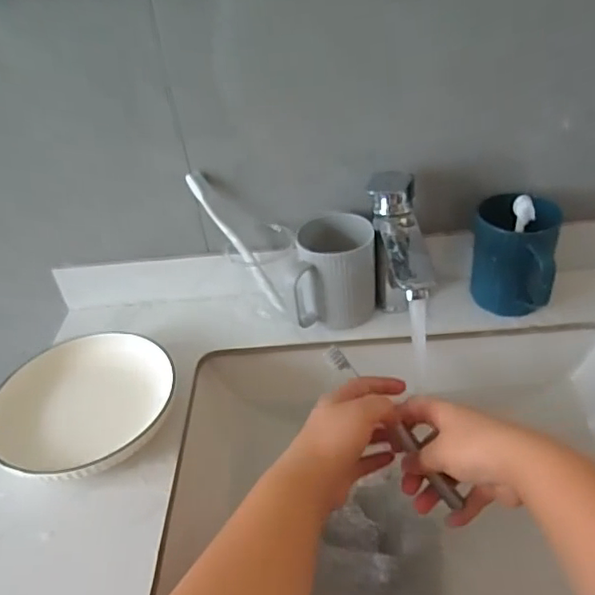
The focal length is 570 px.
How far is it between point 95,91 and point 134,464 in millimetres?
373

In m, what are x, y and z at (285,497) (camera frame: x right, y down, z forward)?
(-0.008, 0.143, 0.405)

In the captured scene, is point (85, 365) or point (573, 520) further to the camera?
point (85, 365)

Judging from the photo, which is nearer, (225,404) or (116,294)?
(225,404)

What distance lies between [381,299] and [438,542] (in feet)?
0.84

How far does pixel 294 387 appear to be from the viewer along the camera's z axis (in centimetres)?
67.3

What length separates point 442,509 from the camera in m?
0.52

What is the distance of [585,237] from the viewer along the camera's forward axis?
0.65 metres

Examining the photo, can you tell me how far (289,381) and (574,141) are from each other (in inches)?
16.34

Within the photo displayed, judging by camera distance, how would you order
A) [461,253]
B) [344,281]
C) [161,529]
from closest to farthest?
[161,529] < [344,281] < [461,253]

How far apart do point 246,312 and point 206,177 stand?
163mm

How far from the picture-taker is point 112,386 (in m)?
0.66

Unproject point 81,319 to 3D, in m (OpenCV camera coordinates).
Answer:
(-0.270, 0.028, 0.711)

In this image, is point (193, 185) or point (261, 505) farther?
point (193, 185)

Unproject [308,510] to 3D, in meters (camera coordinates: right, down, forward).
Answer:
(0.008, 0.154, 0.409)

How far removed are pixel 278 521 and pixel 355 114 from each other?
0.48 m

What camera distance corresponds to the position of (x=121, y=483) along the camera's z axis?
491 mm

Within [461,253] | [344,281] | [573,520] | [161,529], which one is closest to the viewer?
[573,520]

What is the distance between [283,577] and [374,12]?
22.90 inches

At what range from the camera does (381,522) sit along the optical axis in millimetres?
540

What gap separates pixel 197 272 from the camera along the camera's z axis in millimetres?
706

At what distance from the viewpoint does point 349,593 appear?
475 mm

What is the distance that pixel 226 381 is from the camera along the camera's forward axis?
25.03 inches
